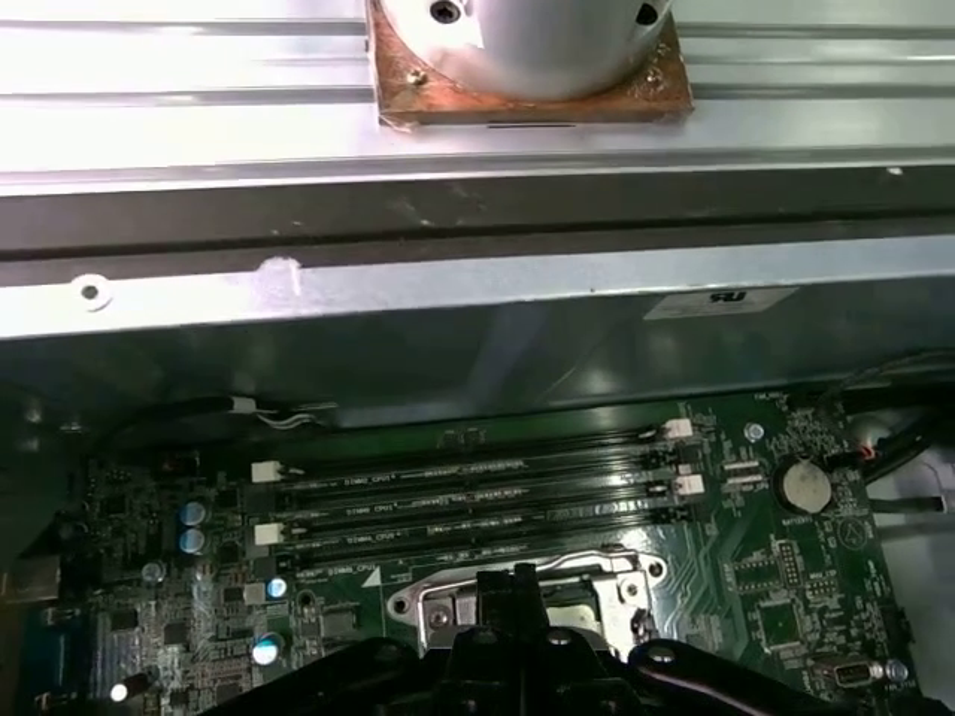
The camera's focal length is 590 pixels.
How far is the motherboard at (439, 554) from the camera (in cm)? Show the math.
Real span ≈ 29.4 cm
Edge pixels: (73, 555), (880, 553)
Span in pixels = sqrt((880 - 73)^2 + (555 - 553)^2) = 807 px
Depth = focal length * real span / span in pixels = 590 * 29.4 / 807 = 21.5 cm
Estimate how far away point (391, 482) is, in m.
0.215
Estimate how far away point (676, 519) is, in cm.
22.5
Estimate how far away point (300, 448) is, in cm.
21.4
